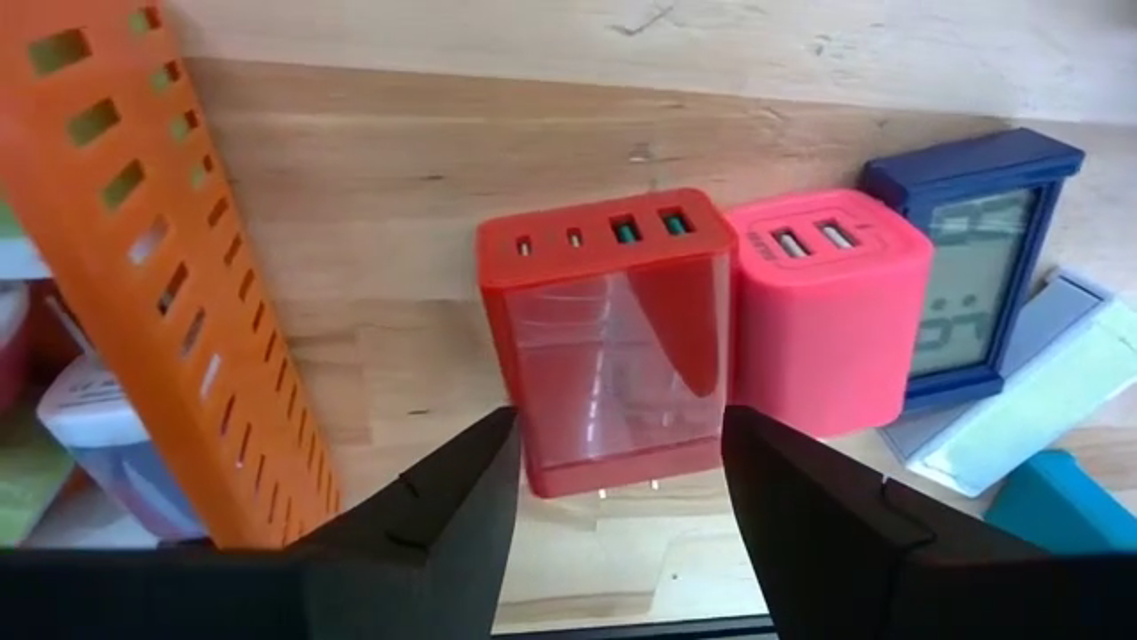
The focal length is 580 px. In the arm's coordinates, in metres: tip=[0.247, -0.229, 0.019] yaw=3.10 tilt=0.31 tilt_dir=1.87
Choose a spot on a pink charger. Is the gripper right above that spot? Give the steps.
Pink charger: pixel (826, 312)
Spot straight below the gripper: (624, 415)
Offset right in the image ≈ 0.033 m
Offset up in the image ≈ 0.024 m
Image right, in the arm's axes = (cos(yaw), sin(yaw)) = (cos(3.10), sin(3.10)) = (-0.999, 0.042)
Image up, in the arm's axes = (-sin(yaw), cos(yaw)) = (-0.042, -0.999)
Move = offset right · image right + offset up · image up = 0.033 · (-0.999, 0.042) + 0.024 · (-0.042, -0.999) = (-0.034, -0.023) m
New position = tip + move = (0.247, -0.229) + (-0.034, -0.023) = (0.213, -0.252) m
Length of the move = √((-0.034)² + (-0.023)²) = 0.041 m
Lined up (within 0.02 m)? 0.041 ≥ 0.02, so no
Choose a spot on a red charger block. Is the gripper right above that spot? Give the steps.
Red charger block: pixel (604, 329)
Spot straight below the gripper: (624, 415)
Offset right in the image ≈ -0.005 m
Offset up in the image ≈ 0.020 m
Image right, in the arm's axes = (cos(yaw), sin(yaw)) = (cos(3.10), sin(3.10)) = (-0.999, 0.042)
Image up, in the arm's axes = (-sin(yaw), cos(yaw)) = (-0.042, -0.999)
Move = offset right · image right + offset up · image up = -0.005 · (-0.999, 0.042) + 0.020 · (-0.042, -0.999) = (0.004, -0.020) m
New position = tip + move = (0.247, -0.229) + (0.004, -0.020) = (0.251, -0.249) m
Length of the move = √(0.004² + (-0.020)²) = 0.02040 m
Lined up (within 0.02 m)? 0.02040 ≥ 0.02, so no
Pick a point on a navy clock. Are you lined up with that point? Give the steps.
Navy clock: pixel (977, 267)
Spot straight below the gripper: (624, 415)
Offset right in the image ≈ 0.076 m
Offset up in the image ≈ 0.019 m
Image right, in the arm's axes = (cos(yaw), sin(yaw)) = (cos(3.10), sin(3.10)) = (-0.999, 0.042)
Image up, in the arm's axes = (-sin(yaw), cos(yaw)) = (-0.042, -0.999)
Move = offset right · image right + offset up · image up = 0.076 · (-0.999, 0.042) + 0.019 · (-0.042, -0.999) = (-0.077, -0.016) m
New position = tip + move = (0.247, -0.229) + (-0.077, -0.016) = (0.170, -0.245) m
Length of the move = √((-0.077)² + (-0.016)²) = 0.079 m
Lined up (within 0.02 m)? 0.079 ≥ 0.02, so no
